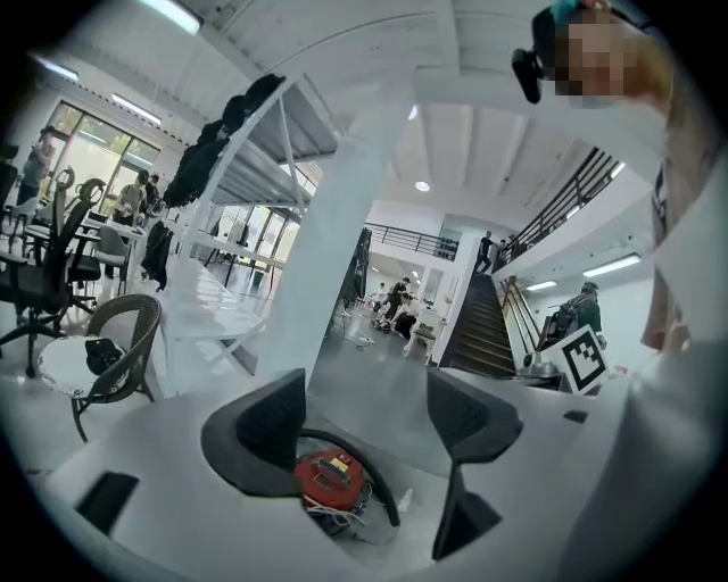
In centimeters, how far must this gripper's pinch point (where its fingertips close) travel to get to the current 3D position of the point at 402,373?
191.3

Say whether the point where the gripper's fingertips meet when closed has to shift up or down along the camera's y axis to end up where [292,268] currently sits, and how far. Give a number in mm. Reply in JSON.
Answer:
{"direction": "up", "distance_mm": 144}

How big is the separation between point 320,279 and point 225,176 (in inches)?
38.25

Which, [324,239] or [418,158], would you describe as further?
[418,158]

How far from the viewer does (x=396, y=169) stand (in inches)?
240.59

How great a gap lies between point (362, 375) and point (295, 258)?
117.8cm

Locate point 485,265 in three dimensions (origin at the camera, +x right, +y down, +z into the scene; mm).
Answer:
(4093, -801, 5331)

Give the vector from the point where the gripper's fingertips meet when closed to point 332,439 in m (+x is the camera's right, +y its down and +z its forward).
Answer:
(-0.152, 0.559, 0.444)

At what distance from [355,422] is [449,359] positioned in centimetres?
184.0

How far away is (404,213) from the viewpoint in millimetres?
6507

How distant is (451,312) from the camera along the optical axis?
2.306m

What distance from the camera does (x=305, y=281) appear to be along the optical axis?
728 millimetres

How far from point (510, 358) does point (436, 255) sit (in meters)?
4.650

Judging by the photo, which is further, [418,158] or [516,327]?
[418,158]

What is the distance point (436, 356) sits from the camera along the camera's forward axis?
225.6 cm

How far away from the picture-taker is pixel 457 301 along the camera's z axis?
2.227 m

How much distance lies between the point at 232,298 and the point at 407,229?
641.2 cm

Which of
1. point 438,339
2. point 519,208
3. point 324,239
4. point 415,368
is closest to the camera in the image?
point 324,239

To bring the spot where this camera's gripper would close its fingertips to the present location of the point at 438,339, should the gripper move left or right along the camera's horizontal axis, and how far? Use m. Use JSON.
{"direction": "right", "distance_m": 1.013}

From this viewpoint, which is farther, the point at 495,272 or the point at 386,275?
the point at 386,275

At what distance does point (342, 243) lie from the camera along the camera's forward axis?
0.831 metres

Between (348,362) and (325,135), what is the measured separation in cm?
184.6

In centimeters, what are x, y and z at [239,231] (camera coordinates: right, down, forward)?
(-379.0, -167.7, 422.0)

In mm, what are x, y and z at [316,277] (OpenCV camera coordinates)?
(-234, -47, 758)

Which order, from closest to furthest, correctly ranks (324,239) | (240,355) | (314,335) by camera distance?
(324,239), (314,335), (240,355)

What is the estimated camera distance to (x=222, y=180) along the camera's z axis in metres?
0.856

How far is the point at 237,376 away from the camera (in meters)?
0.916
